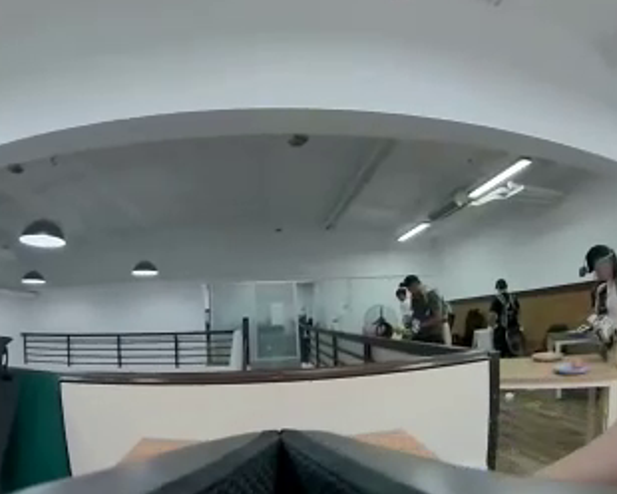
please estimate depth for the point at x=128, y=140
Round it. Spell it out.
One hundred thirty-four centimetres.

Distance to the point at x=174, y=156 exceeds distance to the point at x=532, y=114 by how much? Round it. Spell it out.
One hundred ninety-five centimetres.

Please report the distance between the lens and the point at x=132, y=355. Round it. Spell it out.
Five hundred sixty-four centimetres.

Tell me the distance between the camera and the point at x=6, y=291. Round it. Spell it out.
Four hundred ninety-three centimetres.

Tell me the distance between the camera and the point at x=468, y=409. Round it. Spell it out.
One hundred eight centimetres.

Depth estimate for the point at x=484, y=281, please. Round it. Spell it out.
Five hundred twenty-three centimetres.

